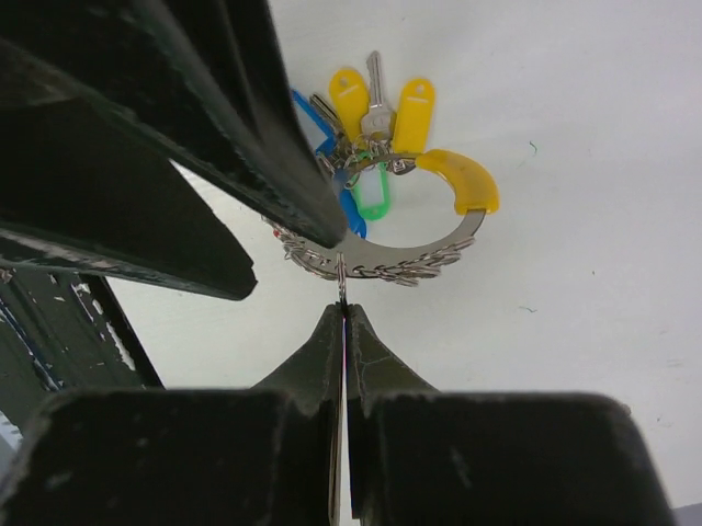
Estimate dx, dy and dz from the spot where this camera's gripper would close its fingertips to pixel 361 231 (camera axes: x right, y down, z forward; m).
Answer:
(0.009, -0.039, 0.144)

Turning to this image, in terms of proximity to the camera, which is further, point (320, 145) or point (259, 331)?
point (259, 331)

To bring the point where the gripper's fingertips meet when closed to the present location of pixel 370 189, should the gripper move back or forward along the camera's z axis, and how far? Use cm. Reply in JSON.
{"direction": "forward", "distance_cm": 13.7}

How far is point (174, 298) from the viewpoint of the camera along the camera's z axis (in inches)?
12.21

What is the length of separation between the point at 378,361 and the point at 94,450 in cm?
6.8

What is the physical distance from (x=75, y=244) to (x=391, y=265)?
9.8cm

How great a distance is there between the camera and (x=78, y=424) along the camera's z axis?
0.03 meters

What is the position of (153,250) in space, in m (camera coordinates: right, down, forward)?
(-0.042, -0.003, 0.090)

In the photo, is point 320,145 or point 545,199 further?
point 545,199

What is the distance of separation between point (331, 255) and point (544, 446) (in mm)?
130

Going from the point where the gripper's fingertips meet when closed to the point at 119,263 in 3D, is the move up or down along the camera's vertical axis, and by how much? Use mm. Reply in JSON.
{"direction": "up", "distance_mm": 17}

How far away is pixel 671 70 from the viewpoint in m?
0.27

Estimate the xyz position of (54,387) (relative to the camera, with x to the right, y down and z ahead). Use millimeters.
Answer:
(-231, 96, 330)

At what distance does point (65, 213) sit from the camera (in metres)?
0.07

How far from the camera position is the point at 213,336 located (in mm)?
330

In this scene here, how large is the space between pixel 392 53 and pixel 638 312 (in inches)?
11.94

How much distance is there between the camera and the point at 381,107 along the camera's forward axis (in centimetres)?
25.9

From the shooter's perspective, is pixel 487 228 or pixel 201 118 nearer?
pixel 201 118

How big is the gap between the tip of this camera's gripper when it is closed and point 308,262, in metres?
0.02

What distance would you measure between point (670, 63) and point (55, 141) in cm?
33.6

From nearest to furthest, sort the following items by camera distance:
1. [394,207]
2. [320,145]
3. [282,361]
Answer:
[320,145] → [394,207] → [282,361]

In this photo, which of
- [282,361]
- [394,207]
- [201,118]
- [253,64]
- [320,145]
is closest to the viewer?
[201,118]

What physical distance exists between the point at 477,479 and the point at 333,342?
77 millimetres

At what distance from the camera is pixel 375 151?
0.27 metres

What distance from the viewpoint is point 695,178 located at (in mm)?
310

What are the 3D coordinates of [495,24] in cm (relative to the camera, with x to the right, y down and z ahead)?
(8.4, -14.0, 24.7)

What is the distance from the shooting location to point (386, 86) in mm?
257
